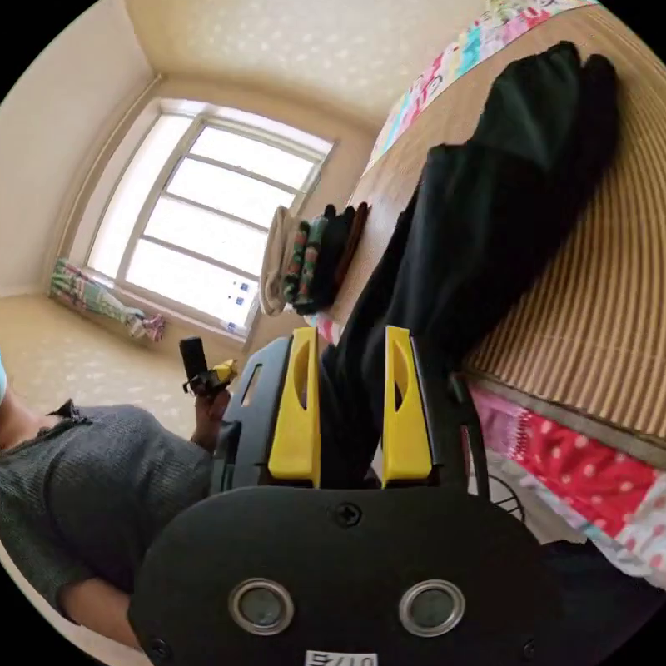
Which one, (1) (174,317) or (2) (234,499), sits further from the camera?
(1) (174,317)

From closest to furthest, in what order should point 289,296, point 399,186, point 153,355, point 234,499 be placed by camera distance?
point 234,499 → point 399,186 → point 289,296 → point 153,355

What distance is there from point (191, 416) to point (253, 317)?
35.03 inches

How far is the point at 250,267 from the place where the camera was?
1.851 m

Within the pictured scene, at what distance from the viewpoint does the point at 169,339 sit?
1735 mm

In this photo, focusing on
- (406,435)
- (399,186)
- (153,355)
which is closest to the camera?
(406,435)

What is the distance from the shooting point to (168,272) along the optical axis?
1.740 m

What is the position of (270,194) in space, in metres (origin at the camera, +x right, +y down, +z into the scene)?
(-0.552, -1.196, 1.801)

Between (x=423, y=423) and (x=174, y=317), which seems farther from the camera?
(x=174, y=317)

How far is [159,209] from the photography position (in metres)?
1.647

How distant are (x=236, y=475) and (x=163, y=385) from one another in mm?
1887

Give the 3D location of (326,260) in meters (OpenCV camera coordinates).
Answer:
(-0.023, -0.242, 0.768)

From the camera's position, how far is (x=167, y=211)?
1.667m

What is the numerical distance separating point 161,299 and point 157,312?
0.405 ft

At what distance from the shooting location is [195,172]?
5.453 ft

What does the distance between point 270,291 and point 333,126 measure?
185.9cm

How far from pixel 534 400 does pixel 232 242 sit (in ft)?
6.910

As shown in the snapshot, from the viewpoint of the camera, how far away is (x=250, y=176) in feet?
5.737

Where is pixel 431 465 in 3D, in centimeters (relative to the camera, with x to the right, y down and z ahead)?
(2.8, 3.9, 5.8)

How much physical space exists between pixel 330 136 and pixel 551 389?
7.516 feet

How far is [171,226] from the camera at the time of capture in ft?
5.554

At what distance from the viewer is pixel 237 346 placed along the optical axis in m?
1.824
